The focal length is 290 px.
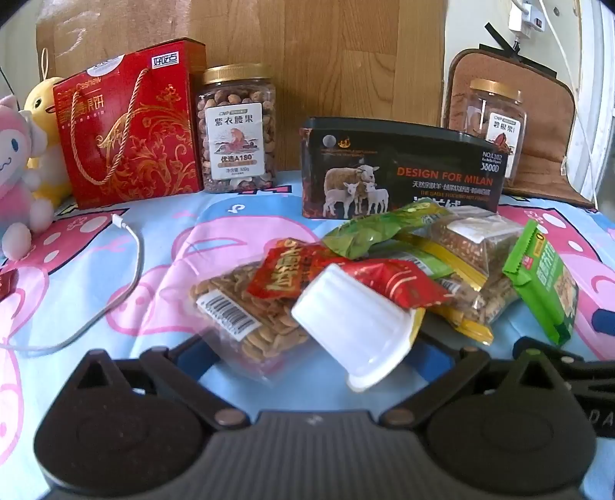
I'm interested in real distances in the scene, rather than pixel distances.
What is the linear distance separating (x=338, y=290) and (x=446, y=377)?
0.053m

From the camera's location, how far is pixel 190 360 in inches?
3.97

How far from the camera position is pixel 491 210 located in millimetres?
244

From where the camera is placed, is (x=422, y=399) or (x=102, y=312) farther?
(x=102, y=312)

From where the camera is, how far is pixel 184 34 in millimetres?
295

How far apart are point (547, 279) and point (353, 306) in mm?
133

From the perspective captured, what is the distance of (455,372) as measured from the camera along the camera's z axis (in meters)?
0.076

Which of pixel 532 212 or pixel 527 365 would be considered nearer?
pixel 527 365

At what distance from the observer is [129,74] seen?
0.218 meters

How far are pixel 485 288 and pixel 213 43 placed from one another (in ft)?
1.500

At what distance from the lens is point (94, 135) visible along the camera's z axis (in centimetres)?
24.8

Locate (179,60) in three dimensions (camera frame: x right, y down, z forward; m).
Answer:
(-0.145, -0.219, 0.226)

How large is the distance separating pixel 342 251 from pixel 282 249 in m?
0.042

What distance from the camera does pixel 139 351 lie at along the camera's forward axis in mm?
132

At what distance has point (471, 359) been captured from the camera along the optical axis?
82 mm

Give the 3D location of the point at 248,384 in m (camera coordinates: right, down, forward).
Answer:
(-0.031, 0.057, 0.125)

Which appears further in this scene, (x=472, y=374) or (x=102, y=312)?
(x=102, y=312)
